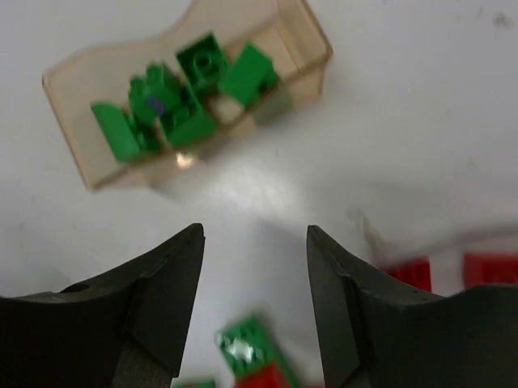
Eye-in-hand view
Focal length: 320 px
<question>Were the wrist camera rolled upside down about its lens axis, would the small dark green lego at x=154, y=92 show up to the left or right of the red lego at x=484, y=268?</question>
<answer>right</answer>
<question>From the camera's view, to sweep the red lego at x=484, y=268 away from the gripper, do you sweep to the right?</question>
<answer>yes</answer>
